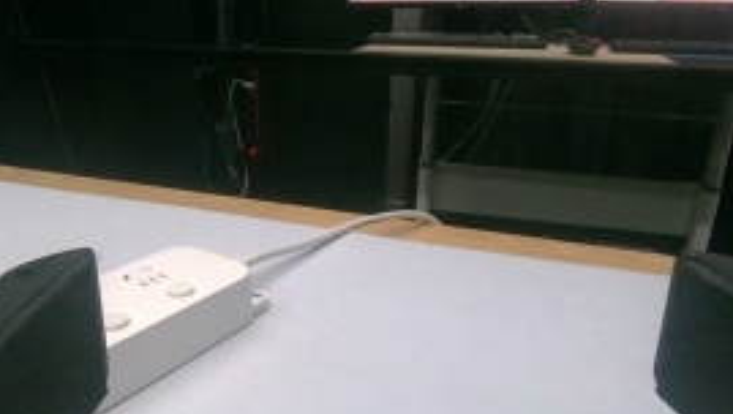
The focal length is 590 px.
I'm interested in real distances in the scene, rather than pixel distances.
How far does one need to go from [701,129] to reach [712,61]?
90.6 centimetres

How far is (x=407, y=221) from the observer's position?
1.860 ft

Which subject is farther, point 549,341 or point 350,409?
point 549,341

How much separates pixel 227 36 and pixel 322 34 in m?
0.351

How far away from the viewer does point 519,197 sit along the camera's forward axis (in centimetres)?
189.9

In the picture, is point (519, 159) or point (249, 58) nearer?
point (249, 58)

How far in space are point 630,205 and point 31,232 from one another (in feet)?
5.604

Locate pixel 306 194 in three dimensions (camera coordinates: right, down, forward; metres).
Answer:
(-0.251, -0.048, 2.426)

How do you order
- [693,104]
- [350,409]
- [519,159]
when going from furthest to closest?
[519,159] → [693,104] → [350,409]

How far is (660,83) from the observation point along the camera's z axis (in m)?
1.123

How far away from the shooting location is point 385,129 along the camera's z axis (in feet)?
7.345

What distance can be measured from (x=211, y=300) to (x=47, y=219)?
266 mm

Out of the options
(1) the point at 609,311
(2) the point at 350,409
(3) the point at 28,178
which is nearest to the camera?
(2) the point at 350,409

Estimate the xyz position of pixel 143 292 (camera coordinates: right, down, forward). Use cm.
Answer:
(-12.0, 4.6, 30.6)

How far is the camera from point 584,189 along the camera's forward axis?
1834 millimetres

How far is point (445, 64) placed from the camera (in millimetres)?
1219

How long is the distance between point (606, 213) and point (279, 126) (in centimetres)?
125.1

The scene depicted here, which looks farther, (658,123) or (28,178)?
(658,123)

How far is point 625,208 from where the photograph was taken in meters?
1.821

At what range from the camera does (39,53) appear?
1.458 metres

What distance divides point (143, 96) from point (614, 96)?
59.87 inches

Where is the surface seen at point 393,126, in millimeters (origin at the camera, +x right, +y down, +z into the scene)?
(91, -285, 2154)

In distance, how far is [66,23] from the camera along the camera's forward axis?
162.2 cm
